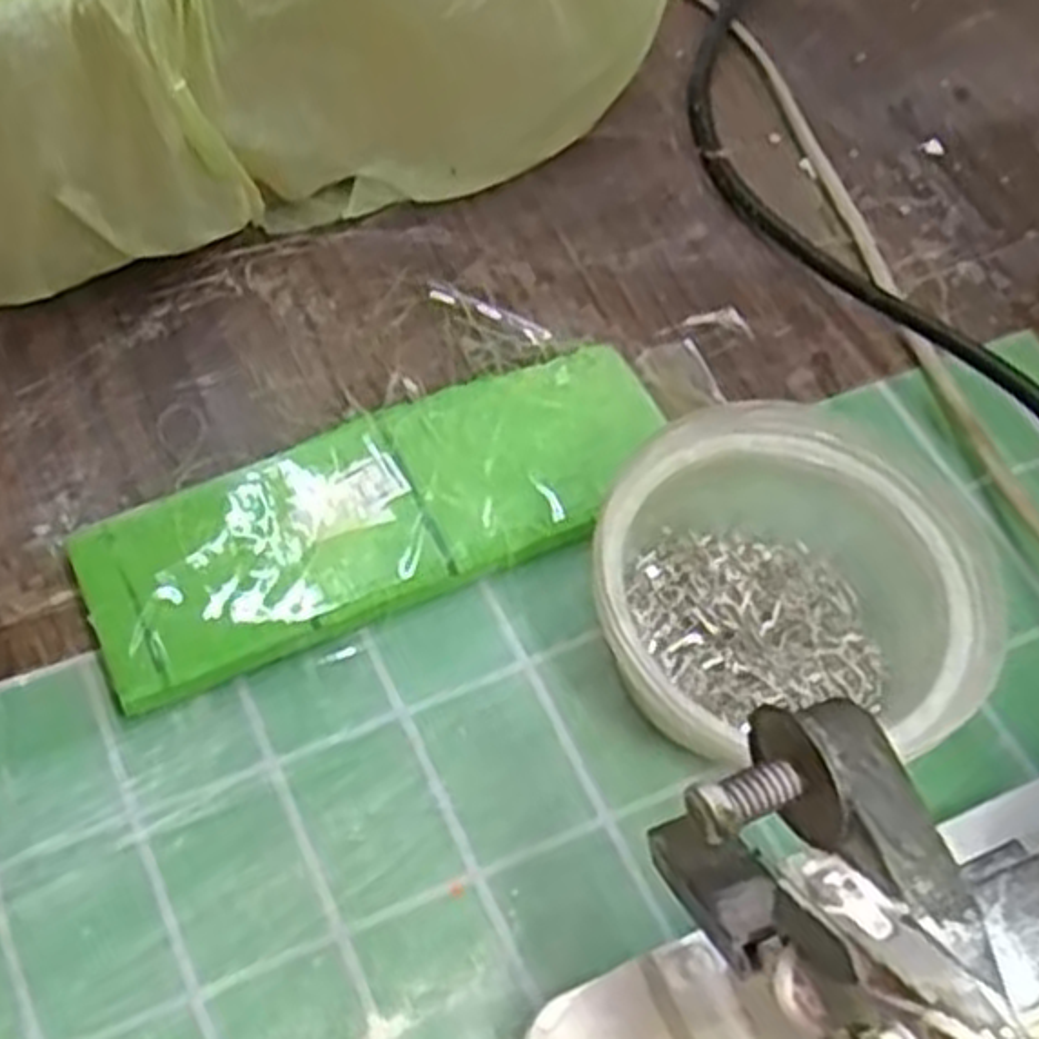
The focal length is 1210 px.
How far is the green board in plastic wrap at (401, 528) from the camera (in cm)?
35.8
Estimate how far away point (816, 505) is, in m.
0.303
